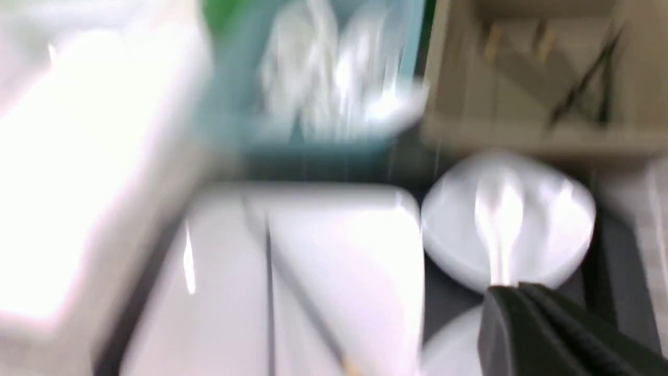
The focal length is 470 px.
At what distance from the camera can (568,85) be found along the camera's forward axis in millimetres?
526

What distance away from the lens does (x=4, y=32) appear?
72.5 cm

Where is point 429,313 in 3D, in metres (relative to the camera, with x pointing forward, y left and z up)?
(0.396, -0.072, -0.097)

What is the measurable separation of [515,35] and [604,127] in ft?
0.587

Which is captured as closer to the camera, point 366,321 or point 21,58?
point 366,321

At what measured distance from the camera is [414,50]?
504 mm

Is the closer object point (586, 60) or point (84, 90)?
point (586, 60)

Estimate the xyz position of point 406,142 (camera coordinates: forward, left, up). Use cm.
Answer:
(52.4, -7.0, 6.0)

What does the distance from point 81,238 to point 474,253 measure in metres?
0.381

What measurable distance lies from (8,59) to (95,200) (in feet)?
1.365

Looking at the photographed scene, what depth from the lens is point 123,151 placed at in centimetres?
53.3

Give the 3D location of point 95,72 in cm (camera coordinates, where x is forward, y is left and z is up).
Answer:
(71.2, 37.2, 18.5)

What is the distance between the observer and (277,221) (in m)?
0.484

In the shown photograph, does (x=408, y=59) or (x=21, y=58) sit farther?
(x=21, y=58)

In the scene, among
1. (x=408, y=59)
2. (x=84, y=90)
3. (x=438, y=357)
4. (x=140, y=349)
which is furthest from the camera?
(x=84, y=90)

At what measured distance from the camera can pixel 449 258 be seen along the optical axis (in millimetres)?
404

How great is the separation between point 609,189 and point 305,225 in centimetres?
28.6

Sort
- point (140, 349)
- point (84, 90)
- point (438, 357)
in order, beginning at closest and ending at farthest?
point (438, 357)
point (140, 349)
point (84, 90)

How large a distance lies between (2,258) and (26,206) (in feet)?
0.240

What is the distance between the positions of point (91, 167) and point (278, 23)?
0.967 feet

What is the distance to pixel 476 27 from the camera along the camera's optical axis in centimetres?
59.7

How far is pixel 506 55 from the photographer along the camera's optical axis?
577mm

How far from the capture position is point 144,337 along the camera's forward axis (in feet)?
1.411
